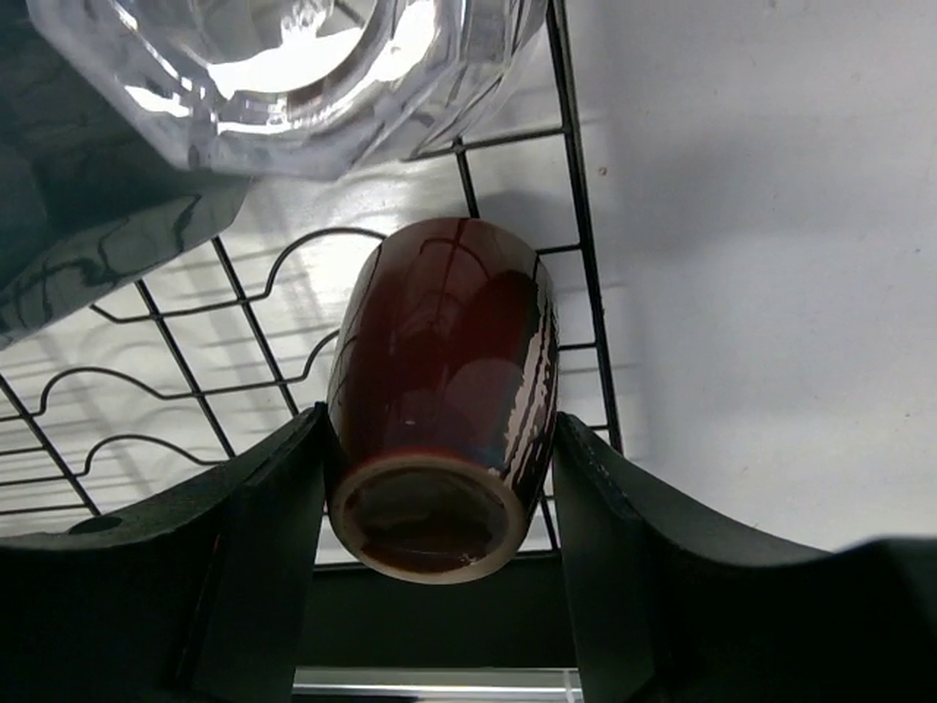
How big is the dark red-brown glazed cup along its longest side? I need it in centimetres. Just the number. 9.3
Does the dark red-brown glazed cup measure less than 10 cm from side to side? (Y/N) Y.
